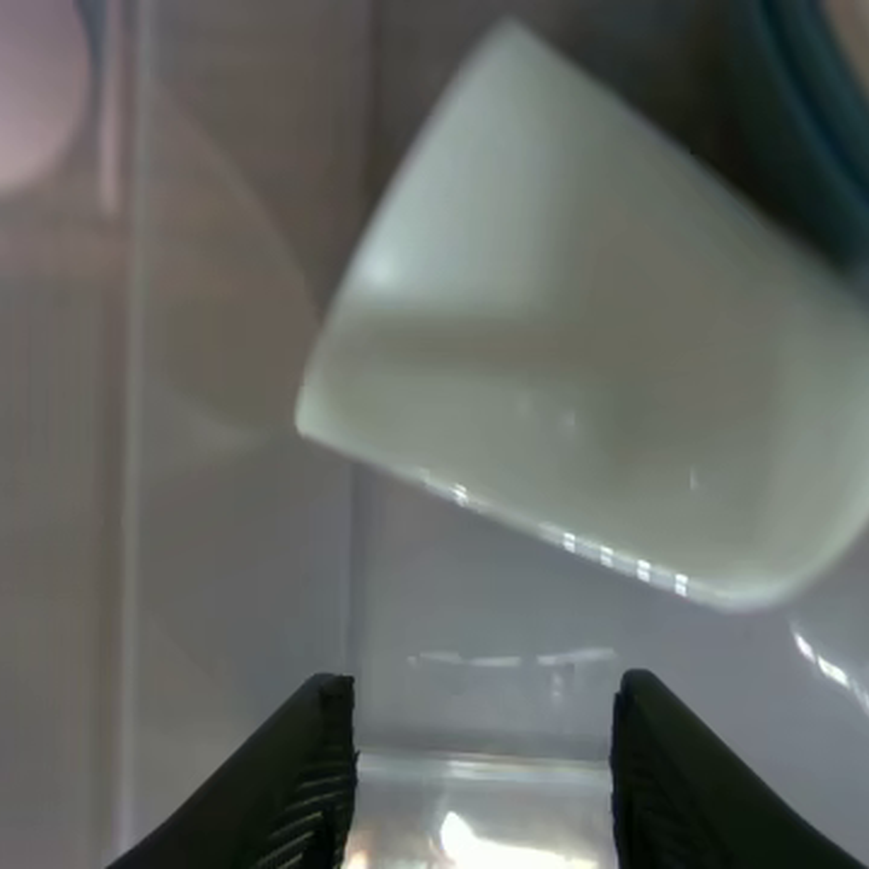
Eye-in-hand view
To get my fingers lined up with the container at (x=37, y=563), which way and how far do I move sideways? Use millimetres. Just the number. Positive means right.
-105

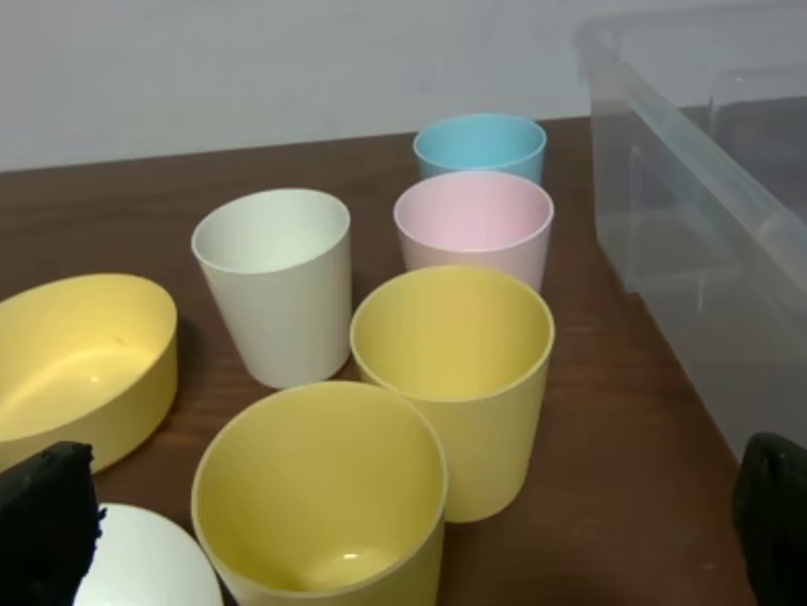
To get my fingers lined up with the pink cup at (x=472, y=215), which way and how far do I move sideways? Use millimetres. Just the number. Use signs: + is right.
37

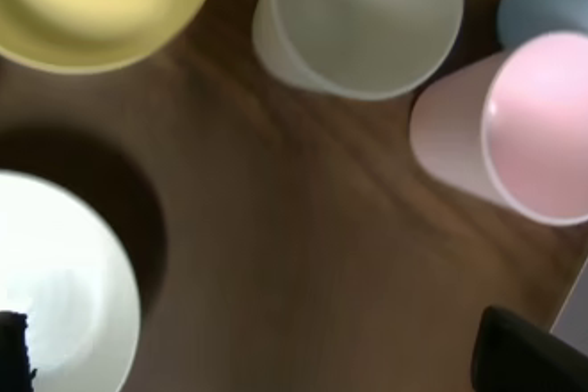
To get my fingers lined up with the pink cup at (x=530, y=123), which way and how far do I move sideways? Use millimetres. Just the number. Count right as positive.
143

